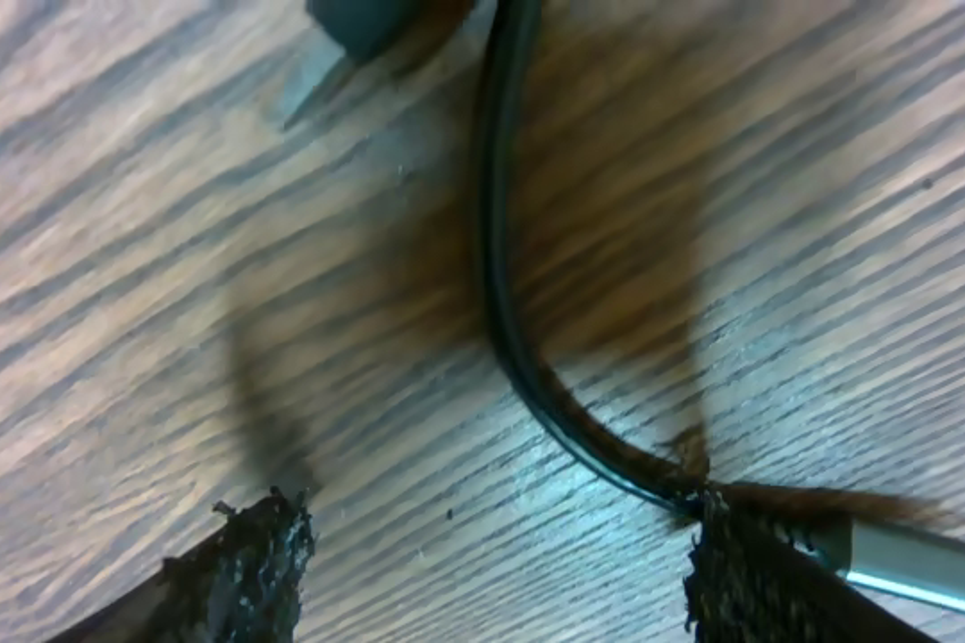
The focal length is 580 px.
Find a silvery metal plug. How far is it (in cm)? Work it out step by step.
Location: (915, 570)
Edge pixels: (901, 598), (919, 528)
Size in pixels = √((919 - 901)² + (598 - 528)²) = 72 px
Physical size ≈ 1.2 cm
Distance = focal length × physical size / size in pixels = 580 × 1.2 / 72 = 9.7 cm
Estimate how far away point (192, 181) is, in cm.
7.9
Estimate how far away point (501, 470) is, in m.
0.098
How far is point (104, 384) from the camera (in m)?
0.094
